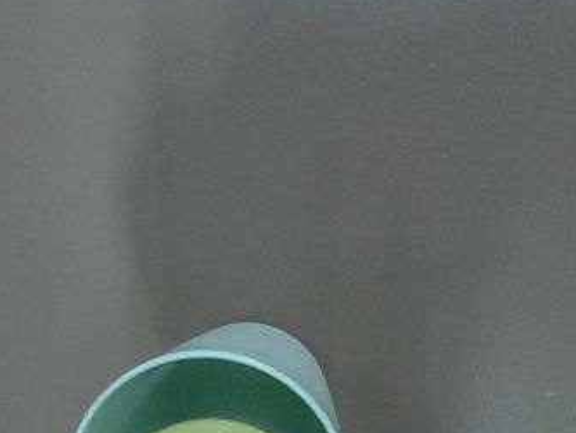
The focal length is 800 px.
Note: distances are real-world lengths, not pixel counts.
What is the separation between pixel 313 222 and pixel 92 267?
85 millimetres

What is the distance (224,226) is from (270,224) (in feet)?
0.057

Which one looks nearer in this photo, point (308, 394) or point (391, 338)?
point (308, 394)

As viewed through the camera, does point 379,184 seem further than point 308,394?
Yes

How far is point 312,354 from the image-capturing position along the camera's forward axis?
0.294 m

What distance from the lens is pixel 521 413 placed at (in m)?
0.290

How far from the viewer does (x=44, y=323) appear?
0.991 ft

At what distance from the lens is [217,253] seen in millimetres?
294

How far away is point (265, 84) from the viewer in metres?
0.287

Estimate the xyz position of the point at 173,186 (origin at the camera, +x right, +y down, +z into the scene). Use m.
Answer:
(-0.042, -0.011, 0.293)

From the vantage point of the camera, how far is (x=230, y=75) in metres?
0.288

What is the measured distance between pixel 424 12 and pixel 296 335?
12.4 centimetres

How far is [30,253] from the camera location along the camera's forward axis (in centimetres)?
30.0

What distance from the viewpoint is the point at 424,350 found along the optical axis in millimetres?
291

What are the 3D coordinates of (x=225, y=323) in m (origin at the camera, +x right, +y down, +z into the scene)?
(-0.023, 0.039, 0.296)

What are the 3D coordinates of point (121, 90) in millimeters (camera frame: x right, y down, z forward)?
(-61, -46, 292)

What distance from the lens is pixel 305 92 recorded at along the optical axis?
11.26 inches

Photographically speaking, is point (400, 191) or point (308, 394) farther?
point (400, 191)

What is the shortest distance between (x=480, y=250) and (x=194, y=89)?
118 mm

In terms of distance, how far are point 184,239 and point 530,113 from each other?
0.432ft

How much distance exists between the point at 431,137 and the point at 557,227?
5.4 centimetres
